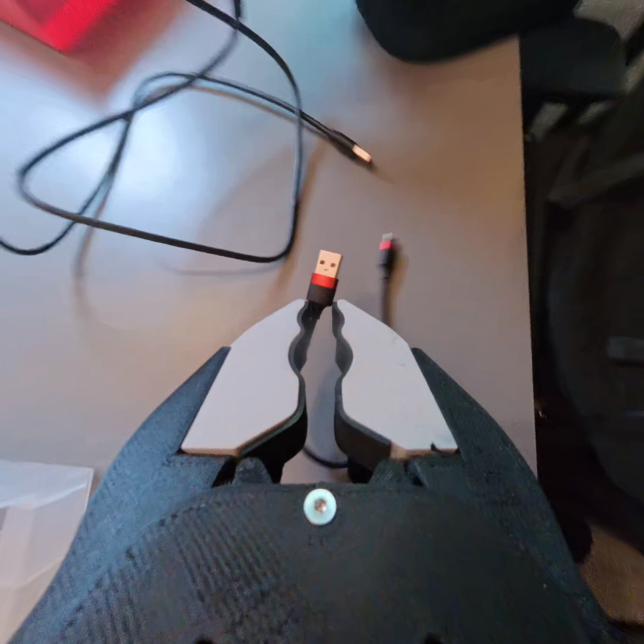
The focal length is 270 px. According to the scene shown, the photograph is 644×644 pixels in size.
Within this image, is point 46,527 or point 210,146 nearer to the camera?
point 46,527

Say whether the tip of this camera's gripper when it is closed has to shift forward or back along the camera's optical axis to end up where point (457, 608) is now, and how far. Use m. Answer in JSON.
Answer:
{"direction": "back", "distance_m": 0.105}

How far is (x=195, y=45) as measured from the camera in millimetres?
235

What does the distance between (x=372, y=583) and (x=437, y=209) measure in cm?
21.0

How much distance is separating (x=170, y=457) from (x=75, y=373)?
0.185 meters

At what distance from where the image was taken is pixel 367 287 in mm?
187

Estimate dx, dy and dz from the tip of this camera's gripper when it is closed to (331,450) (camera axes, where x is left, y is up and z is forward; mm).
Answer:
(-6, -90, 24)

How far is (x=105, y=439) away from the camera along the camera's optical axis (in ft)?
0.581

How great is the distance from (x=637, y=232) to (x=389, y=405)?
18.3 centimetres

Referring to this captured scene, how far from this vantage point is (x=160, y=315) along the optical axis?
0.627ft

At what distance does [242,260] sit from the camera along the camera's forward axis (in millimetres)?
195

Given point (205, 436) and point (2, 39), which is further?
point (2, 39)

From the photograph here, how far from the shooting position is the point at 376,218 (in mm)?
196

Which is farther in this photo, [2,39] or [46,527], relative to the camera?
[2,39]

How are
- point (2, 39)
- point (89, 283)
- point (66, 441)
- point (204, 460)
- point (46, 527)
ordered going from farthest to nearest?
point (2, 39) → point (89, 283) → point (66, 441) → point (46, 527) → point (204, 460)

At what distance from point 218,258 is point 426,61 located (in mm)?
227

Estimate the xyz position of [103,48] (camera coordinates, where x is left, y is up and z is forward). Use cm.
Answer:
(19.4, 24.3, 24.1)

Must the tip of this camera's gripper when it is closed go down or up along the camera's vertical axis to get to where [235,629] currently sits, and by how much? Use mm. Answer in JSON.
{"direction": "down", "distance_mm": 51}

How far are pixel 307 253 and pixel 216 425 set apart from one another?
0.147m

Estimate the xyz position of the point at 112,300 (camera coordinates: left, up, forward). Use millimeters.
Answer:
(151, 15, 195)

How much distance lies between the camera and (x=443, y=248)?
0.620 ft

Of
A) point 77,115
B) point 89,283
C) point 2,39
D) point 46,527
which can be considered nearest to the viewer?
point 46,527

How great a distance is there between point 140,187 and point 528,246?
29.5 centimetres

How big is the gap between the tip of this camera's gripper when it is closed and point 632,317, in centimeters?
16.7

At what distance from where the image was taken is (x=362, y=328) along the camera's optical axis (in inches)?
4.13

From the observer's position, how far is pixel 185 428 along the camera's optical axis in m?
0.068

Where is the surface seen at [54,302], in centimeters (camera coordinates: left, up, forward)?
(19.5, 1.5, 19.7)
